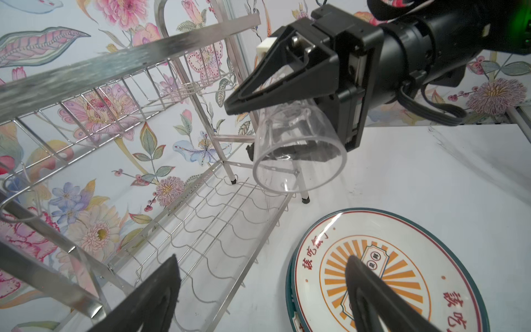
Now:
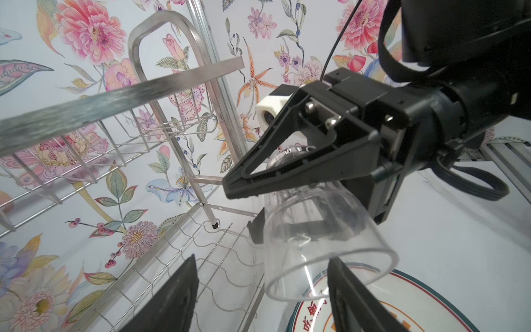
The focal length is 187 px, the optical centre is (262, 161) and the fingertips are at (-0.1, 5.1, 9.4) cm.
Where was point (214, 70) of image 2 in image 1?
[232, 27]
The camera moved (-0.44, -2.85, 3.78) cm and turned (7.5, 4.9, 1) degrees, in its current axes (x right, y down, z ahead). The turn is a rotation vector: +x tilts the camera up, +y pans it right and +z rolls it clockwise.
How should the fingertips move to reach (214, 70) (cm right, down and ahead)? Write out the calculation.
Same point in image 1: (232, 27)
Lens distortion: small, but non-square pixels can throw off triangulation
Depth ≈ 18.2 cm
Right of the camera ≈ -4.7 cm
Down from the camera ≈ -8.3 cm
Offset = (right, down, depth) − fingertips = (-4.7, -8.3, 18.2) − (-0.1, 5.1, 9.4) = (-4.6, -13.4, 8.8) cm
Would the fingertips close on that exact spot? no
